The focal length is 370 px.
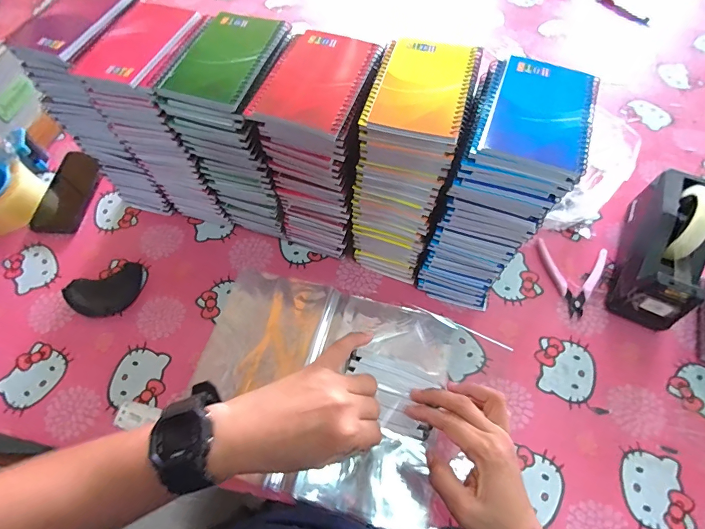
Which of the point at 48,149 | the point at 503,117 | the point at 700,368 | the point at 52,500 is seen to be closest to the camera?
the point at 52,500

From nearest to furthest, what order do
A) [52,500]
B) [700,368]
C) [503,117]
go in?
1. [52,500]
2. [503,117]
3. [700,368]

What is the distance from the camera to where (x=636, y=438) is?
1.480 feet

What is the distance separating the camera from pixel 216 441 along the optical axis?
0.248m

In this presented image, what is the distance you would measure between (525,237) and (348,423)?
0.263m

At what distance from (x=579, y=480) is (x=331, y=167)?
1.486 ft

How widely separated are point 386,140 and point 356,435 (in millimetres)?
251

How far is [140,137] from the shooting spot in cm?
45.1

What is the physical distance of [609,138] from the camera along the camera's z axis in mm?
504

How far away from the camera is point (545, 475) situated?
1.429 ft

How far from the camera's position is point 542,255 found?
0.557 meters

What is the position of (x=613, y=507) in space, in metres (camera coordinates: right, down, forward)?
(0.292, 0.272, 0.418)

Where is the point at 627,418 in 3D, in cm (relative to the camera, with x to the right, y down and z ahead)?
(33.9, 19.0, 46.2)

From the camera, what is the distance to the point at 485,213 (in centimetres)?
37.9

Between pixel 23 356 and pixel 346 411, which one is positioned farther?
pixel 23 356

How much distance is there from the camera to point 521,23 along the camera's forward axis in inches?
33.78

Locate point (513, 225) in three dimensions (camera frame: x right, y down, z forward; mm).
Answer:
(163, -40, 379)

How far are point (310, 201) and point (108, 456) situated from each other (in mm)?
323

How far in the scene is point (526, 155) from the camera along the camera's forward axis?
0.314 m

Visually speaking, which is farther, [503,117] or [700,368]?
[700,368]

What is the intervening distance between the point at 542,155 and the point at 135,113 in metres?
0.418

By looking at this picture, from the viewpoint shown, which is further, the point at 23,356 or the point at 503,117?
the point at 23,356

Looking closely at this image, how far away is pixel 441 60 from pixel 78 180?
2.171ft
